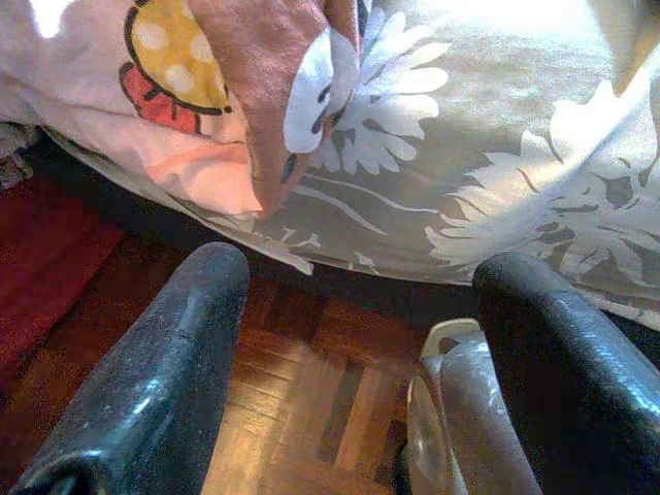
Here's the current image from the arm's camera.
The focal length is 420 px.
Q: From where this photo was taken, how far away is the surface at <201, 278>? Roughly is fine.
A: 8 cm
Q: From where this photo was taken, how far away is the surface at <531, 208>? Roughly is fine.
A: 23 cm
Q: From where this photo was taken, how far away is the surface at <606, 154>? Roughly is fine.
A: 20 cm
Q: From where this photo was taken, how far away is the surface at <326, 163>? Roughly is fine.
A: 27 cm
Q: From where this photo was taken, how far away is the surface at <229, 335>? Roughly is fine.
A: 9 cm
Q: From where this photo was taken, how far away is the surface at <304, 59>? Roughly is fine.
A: 15 cm
